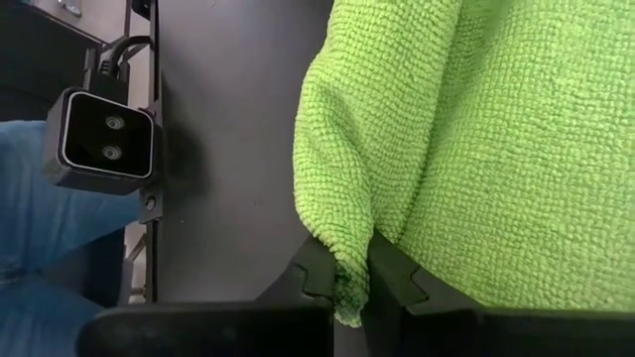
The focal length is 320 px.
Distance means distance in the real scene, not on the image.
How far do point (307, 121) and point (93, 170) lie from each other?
0.135 m

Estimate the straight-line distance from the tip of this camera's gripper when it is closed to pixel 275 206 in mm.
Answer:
45

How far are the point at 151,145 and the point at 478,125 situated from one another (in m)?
0.184

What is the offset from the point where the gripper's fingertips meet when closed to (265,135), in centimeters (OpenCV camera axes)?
(-3.7, -4.0, 4.5)

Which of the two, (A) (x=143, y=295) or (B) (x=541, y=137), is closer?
(B) (x=541, y=137)

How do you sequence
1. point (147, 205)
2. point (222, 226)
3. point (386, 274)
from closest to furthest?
point (386, 274), point (222, 226), point (147, 205)

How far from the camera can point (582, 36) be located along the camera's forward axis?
0.288 feet

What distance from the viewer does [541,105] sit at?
0.089 meters

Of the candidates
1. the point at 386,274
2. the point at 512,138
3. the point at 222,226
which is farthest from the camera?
the point at 222,226

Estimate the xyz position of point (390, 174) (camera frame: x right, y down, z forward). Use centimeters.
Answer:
(2.2, -0.2, 10.1)

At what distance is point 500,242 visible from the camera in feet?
0.294

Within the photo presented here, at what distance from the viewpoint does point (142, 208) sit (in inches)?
7.93

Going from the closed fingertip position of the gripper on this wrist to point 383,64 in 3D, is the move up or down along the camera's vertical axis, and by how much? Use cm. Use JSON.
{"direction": "up", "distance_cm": 5.1}

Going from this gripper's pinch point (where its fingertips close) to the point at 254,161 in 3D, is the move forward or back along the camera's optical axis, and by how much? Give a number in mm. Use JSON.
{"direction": "forward", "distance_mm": 46}

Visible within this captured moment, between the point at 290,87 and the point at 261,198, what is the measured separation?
5.4 cm

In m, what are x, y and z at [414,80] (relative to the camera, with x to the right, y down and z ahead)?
(0.028, -0.029, 0.095)

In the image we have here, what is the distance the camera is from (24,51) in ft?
4.335

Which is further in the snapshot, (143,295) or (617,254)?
(143,295)

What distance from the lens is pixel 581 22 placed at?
0.089 metres

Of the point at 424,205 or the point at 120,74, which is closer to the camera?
the point at 424,205

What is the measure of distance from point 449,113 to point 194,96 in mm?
150

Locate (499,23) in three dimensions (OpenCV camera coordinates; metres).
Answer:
(0.057, -0.049, 0.101)

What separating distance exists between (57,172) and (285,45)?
0.134 meters

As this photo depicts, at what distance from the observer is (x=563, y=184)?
8.4 centimetres

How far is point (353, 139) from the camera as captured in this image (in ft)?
0.320

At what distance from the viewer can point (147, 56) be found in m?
0.234

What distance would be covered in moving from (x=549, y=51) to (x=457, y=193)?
0.047 metres
